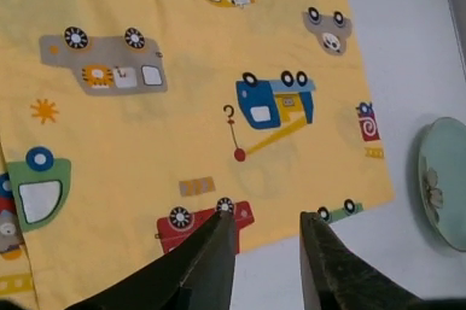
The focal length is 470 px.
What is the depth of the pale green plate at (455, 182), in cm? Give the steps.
True size ≈ 19.9 cm
Edge pixels: (448, 118), (463, 251)
Size in the image = √((463 − 448)² + (251 − 118)²) = 134 px
Distance = focal length × true size ÷ size in the image = 470 × 19.9 ÷ 134 = 69.8 cm
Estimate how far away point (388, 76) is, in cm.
65.1
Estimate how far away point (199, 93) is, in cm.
44.2
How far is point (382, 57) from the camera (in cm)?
65.0
